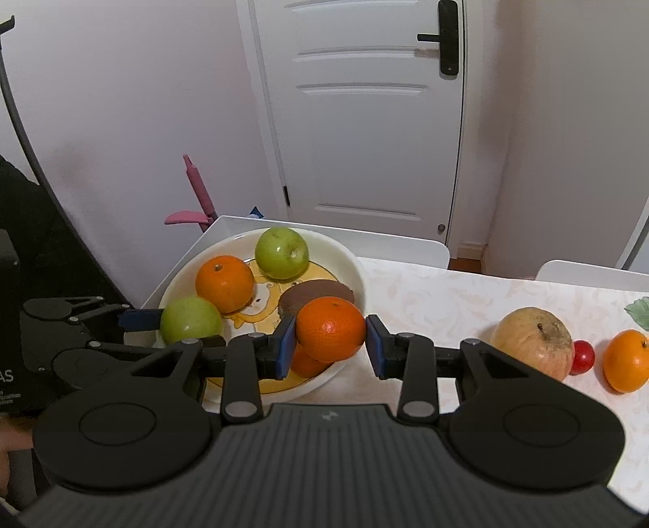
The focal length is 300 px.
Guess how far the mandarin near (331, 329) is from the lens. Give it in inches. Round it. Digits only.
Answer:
5
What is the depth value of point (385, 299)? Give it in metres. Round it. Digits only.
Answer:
0.29
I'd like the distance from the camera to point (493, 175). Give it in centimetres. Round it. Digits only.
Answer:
103
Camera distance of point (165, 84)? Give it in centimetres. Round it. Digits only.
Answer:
68
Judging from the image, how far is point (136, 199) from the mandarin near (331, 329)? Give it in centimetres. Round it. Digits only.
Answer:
78
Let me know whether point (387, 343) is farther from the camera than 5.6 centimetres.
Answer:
yep
